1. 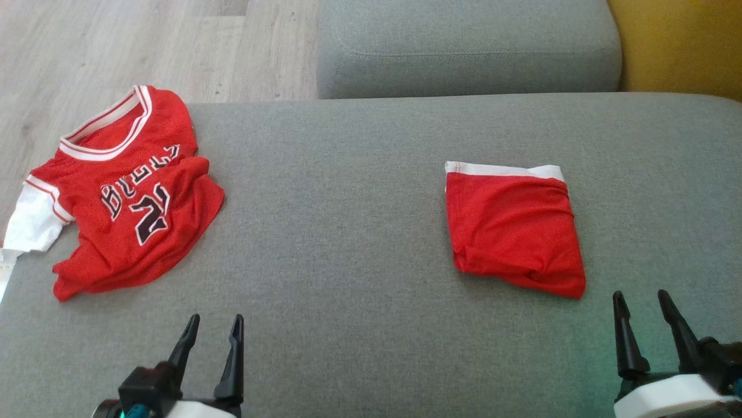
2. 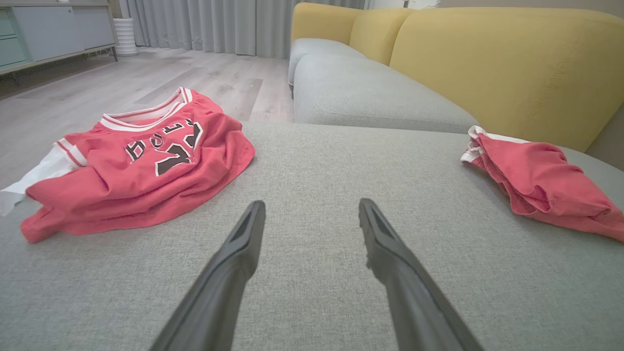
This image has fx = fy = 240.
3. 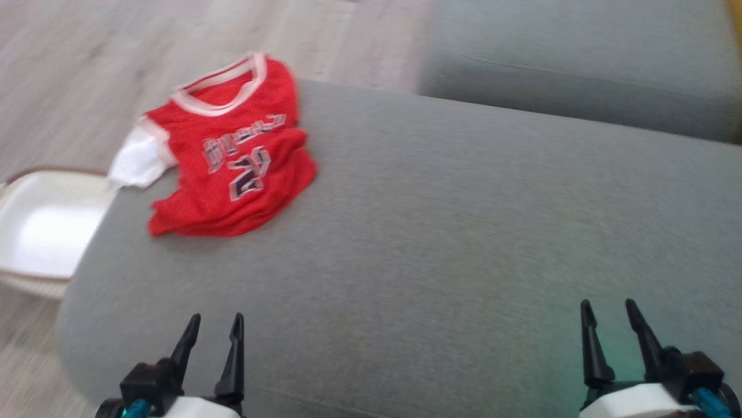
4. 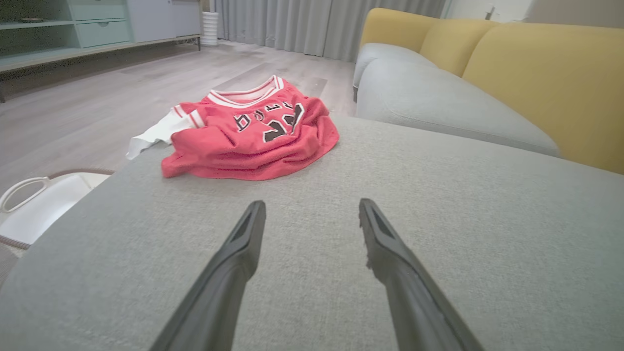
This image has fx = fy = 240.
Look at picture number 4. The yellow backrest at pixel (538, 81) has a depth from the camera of ninety centimetres.
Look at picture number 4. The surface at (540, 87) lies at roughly eighty-eight centimetres from the camera.
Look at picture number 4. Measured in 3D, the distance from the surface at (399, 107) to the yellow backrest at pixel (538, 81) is sixty-four centimetres.
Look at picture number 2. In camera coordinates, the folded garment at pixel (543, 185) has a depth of twenty-eight centimetres.
